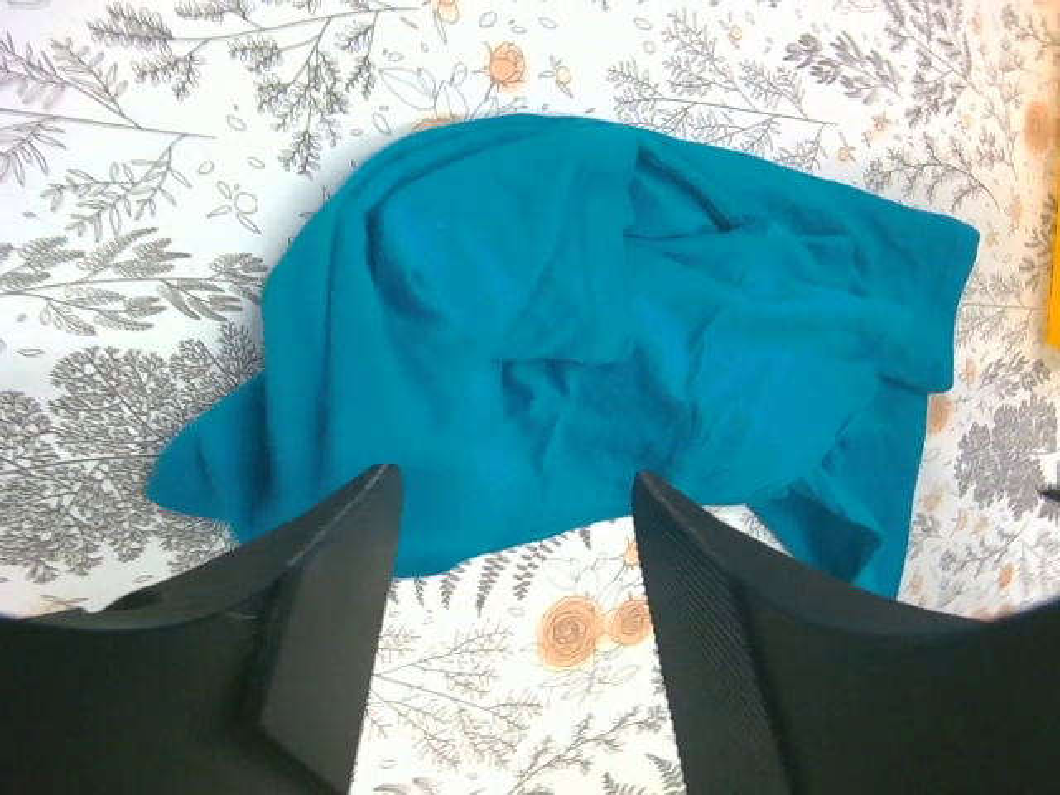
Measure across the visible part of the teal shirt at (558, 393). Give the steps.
True size ≈ 19.6 cm
Opposite edges: (526, 539), (619, 126)
Size in pixels = √((619 − 526)² + (539 − 126)²) = 423 px
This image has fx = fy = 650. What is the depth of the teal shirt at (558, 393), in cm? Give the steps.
Distance = focal length × true size / size in pixels = 650 × 19.6 / 423 = 30.1 cm
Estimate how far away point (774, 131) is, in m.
0.370
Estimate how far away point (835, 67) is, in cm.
38.8
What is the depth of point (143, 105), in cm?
22.9
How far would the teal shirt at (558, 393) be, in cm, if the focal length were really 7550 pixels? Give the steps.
Distance = focal length × true size / size in pixels = 7550 × 19.6 / 423 = 349.8 cm
